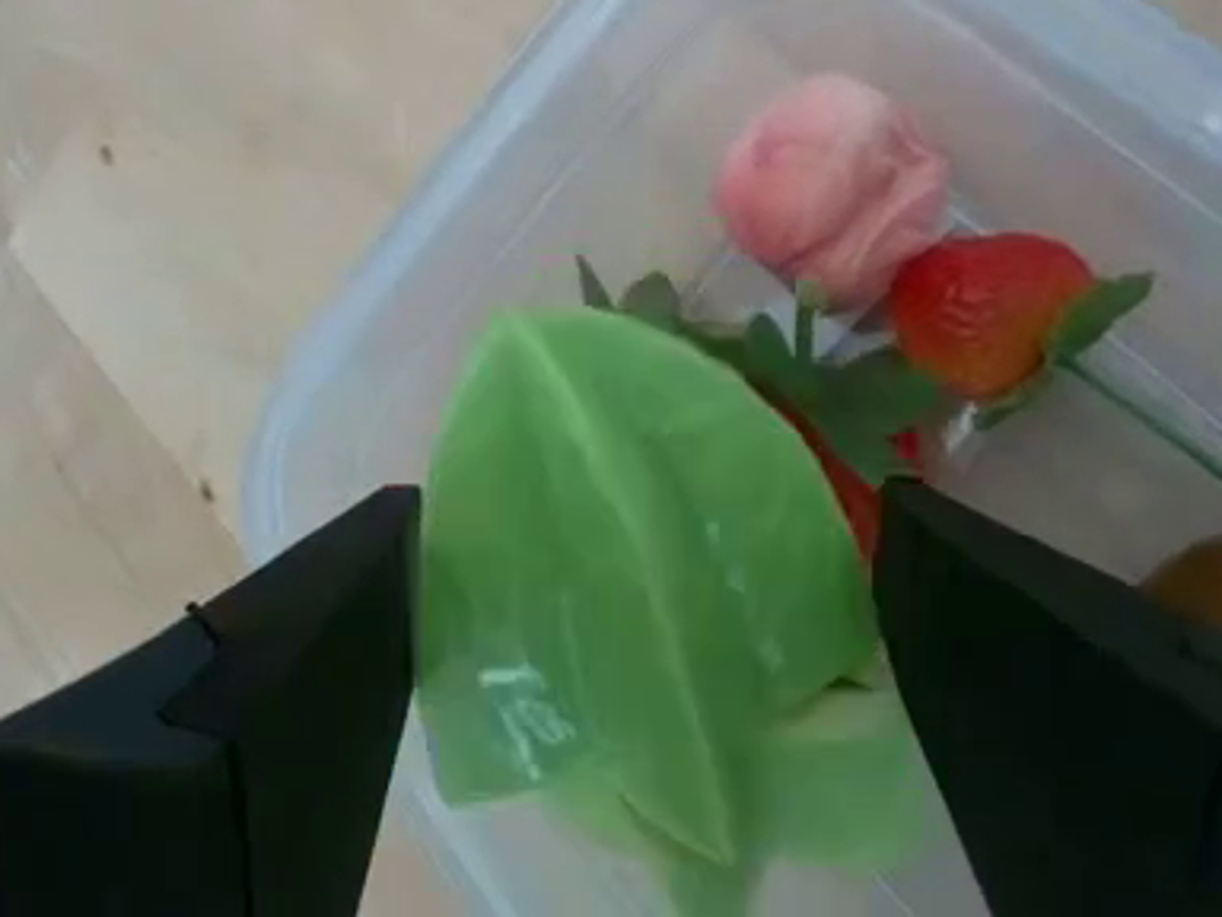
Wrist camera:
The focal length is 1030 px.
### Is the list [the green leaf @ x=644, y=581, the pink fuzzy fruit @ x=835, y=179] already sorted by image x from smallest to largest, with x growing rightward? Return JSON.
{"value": "yes"}

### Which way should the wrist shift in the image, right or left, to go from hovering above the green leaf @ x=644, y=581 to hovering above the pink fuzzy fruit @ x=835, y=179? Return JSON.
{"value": "right"}

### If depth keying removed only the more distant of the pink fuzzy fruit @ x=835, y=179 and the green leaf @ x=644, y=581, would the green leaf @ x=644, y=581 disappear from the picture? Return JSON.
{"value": "no"}

